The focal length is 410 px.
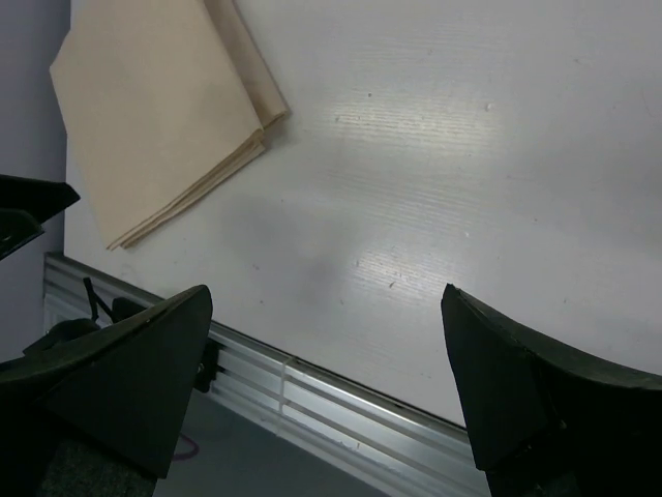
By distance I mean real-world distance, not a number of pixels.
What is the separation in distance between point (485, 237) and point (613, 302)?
105mm

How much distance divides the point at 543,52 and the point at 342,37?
18.0 cm

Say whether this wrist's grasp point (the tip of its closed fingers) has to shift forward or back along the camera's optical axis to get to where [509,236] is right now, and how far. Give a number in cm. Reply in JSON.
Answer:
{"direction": "forward", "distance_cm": 18.5}

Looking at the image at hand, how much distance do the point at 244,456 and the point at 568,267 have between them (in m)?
0.429

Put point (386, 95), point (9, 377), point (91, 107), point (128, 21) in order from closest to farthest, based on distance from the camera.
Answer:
point (9, 377) < point (386, 95) < point (128, 21) < point (91, 107)

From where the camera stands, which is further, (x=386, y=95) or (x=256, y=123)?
(x=256, y=123)

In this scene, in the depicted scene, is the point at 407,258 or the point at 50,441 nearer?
the point at 50,441

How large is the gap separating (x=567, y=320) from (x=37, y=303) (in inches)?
31.07

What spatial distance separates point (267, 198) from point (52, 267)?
0.466m

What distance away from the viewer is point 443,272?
0.363 meters

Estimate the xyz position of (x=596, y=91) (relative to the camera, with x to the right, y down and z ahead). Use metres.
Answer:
(0.189, -0.114, 0.296)

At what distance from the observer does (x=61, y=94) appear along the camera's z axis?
1.920 ft

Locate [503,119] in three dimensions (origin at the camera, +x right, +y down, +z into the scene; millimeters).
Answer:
(133, -103, 328)

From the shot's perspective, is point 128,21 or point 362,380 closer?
point 362,380

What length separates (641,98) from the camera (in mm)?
284

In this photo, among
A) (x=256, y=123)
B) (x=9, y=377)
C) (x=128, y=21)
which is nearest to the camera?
(x=9, y=377)

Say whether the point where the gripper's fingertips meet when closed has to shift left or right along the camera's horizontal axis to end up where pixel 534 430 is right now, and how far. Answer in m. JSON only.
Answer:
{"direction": "right", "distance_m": 0.044}

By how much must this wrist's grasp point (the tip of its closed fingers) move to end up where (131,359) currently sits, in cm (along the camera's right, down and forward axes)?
(-4.4, 0.8, -5.3)

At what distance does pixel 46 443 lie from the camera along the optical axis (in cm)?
6.8

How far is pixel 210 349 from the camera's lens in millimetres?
506

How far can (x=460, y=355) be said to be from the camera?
0.425 feet

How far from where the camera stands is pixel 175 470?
535 millimetres

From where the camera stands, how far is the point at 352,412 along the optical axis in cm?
42.2

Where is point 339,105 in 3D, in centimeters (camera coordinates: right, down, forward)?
(0.0, -13.7, 39.5)

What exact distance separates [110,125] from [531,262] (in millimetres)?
536

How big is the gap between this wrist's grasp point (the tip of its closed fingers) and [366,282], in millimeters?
254

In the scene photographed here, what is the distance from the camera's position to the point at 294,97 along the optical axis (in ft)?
1.374
